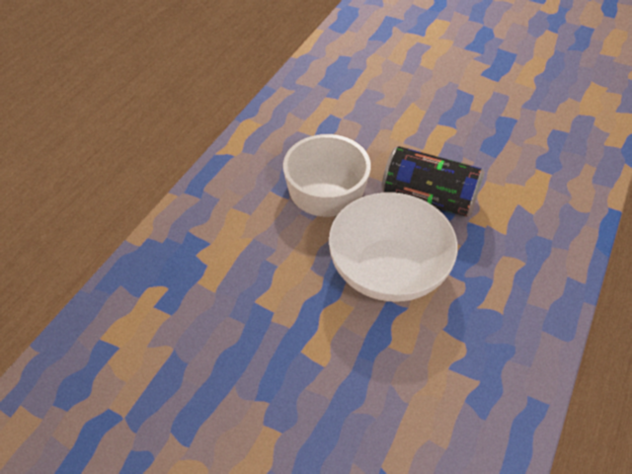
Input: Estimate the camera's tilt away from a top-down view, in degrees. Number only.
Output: 38
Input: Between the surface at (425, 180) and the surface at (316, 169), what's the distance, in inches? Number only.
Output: 6
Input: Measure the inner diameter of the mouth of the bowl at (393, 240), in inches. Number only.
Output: 6
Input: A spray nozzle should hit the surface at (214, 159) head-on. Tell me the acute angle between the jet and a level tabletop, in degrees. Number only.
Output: 90
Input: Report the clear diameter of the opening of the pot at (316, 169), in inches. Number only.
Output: 4
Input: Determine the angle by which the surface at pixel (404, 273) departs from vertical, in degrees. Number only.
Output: 90
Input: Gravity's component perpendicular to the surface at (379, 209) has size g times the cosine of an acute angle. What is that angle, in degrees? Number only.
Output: 60
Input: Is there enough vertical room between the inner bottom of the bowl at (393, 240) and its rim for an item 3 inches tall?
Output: no
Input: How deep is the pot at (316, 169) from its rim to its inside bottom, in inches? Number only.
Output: 2
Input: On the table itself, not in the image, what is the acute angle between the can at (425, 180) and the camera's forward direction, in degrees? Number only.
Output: 68
